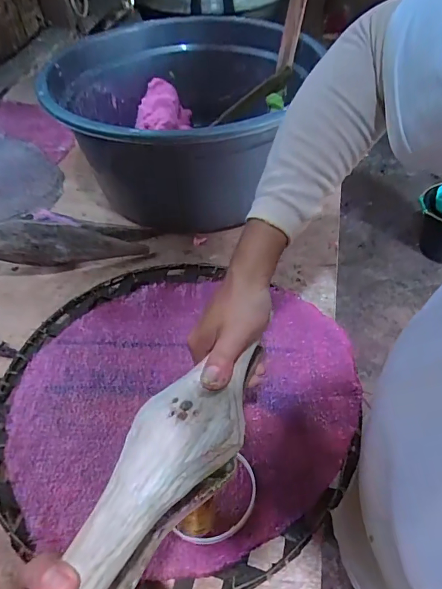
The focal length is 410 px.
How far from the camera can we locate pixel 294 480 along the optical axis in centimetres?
36.4

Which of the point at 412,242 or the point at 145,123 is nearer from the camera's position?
the point at 145,123

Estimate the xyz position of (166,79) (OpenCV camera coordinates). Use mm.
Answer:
(-93, -381, 791)

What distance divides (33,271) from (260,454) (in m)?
0.414

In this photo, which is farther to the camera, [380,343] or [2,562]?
[380,343]

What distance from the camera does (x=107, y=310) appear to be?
20.55 inches

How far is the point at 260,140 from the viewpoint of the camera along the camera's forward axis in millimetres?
526

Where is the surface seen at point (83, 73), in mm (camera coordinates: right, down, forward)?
(-210, -339, 697)

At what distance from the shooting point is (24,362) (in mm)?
482

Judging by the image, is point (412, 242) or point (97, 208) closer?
point (97, 208)

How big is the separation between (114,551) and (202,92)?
0.782 meters

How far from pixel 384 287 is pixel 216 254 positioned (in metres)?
1.369

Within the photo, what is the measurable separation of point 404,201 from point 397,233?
0.513ft

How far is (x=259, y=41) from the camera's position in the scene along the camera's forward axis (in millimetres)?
732

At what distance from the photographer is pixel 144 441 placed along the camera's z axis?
242 mm

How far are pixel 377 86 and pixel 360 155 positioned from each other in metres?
0.051

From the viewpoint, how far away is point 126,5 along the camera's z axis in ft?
5.087

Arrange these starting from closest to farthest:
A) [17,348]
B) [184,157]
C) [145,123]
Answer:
[17,348], [184,157], [145,123]

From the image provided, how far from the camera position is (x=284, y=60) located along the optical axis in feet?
2.190

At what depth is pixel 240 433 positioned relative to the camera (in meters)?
0.257

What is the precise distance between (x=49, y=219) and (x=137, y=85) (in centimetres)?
32.8

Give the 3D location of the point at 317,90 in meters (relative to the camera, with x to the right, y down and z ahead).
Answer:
(0.078, -0.160, 0.336)

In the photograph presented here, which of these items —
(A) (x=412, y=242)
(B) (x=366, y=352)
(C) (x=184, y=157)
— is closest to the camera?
(C) (x=184, y=157)
